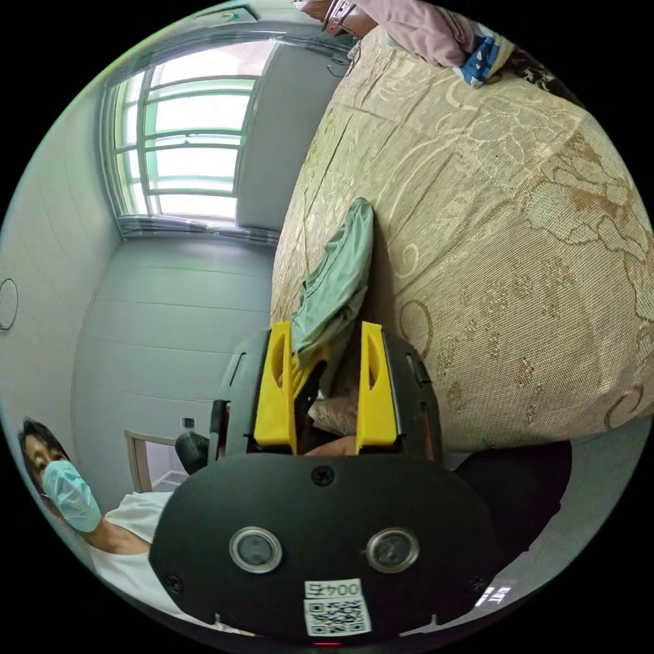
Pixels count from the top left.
What distance separates the point at (239, 234) from the camera? (in m) Leave out the unit. Answer: 2.48
is the point at (272, 193) closer than 0.9 metres to the camera Answer: no
Is the point at (310, 195) nearer than 0.4 metres to the camera or not? Answer: no
